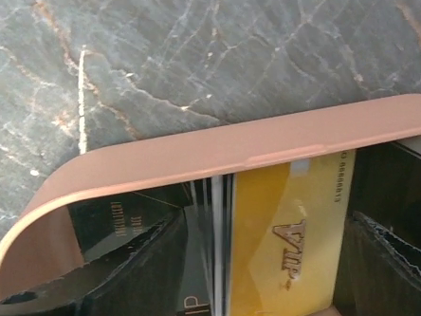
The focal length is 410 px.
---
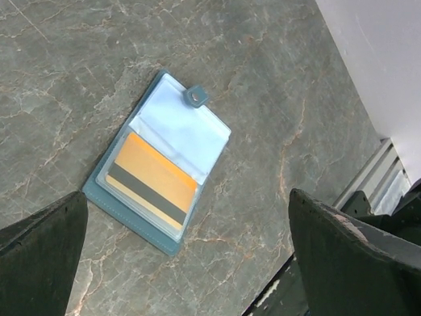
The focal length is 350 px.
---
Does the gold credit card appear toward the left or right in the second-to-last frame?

right

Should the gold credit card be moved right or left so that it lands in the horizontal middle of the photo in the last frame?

right

